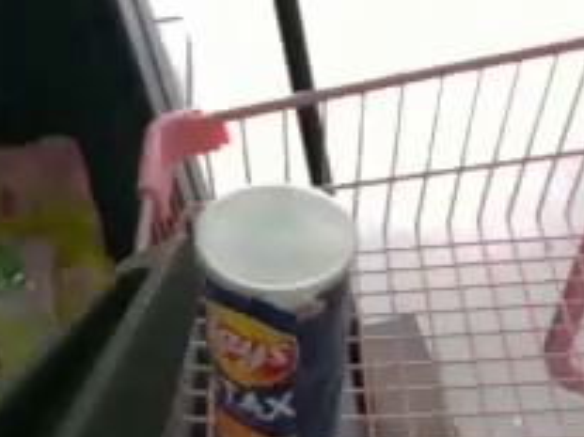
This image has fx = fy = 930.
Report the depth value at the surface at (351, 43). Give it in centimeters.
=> Roughly 215.9 centimeters.
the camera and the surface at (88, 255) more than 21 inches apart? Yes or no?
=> Yes.
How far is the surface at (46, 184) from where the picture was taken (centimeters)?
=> The camera is 70.4 centimeters from the surface at (46, 184).
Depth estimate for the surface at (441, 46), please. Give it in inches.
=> About 83.1 inches from the camera.
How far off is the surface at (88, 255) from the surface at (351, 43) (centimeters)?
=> Just about 152.2 centimeters.
